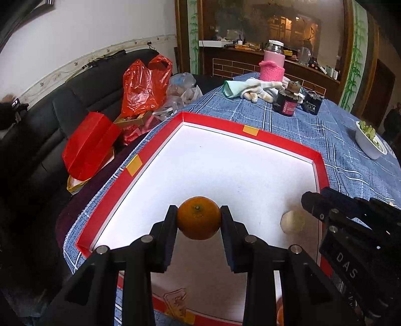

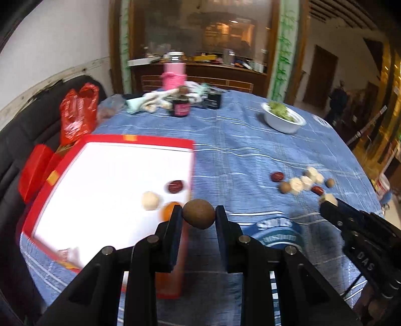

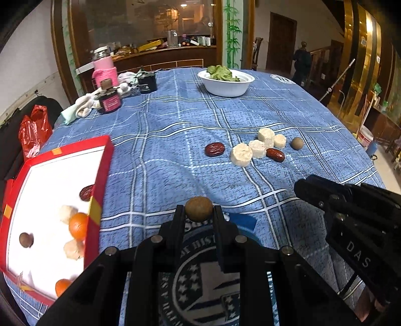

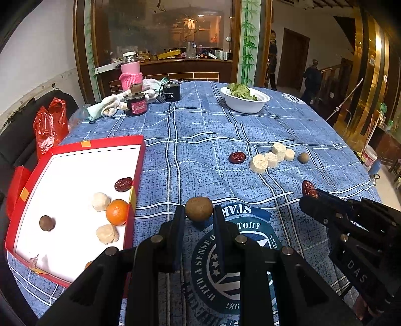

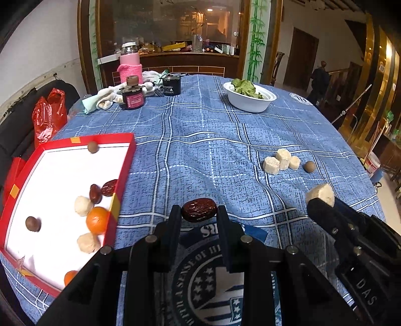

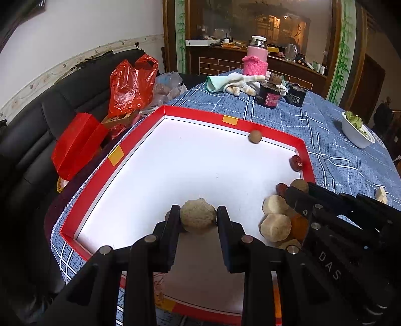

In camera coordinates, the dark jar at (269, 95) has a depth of 32 centimeters.
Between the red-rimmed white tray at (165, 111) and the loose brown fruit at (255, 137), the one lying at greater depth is the red-rimmed white tray.
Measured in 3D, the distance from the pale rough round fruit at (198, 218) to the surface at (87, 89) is 108 centimeters.
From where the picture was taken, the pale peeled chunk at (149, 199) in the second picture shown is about 20 centimeters away.
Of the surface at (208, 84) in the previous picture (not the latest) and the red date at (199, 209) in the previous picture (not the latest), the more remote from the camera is the surface at (208, 84) in the previous picture (not the latest).
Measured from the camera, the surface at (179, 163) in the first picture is 22 centimeters away.
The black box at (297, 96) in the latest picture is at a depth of 36 centimeters.
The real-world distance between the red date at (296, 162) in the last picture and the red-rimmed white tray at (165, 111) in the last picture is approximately 24 centimeters.
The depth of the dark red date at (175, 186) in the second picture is 22 centimeters.
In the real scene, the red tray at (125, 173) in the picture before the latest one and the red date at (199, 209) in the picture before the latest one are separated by 14 centimeters, point to point.
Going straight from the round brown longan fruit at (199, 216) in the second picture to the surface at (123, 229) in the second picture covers 13 centimeters.
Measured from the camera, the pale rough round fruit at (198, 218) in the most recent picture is 10 centimeters away.
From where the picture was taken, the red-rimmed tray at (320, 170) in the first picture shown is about 19 centimeters away.
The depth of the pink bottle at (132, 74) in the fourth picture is 41 centimeters.
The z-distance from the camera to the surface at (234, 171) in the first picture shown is 21 centimeters.
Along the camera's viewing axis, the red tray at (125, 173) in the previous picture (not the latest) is 20 centimeters out.
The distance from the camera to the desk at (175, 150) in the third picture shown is 22 centimeters.
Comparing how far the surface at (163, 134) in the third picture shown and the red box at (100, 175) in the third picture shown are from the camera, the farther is the surface at (163, 134) in the third picture shown.
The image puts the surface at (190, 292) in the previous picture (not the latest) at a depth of 11 centimeters.
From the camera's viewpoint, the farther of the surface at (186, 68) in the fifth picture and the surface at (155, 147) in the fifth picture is the surface at (186, 68) in the fifth picture.
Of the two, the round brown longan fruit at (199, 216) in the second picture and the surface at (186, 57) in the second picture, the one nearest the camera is the round brown longan fruit at (199, 216) in the second picture.
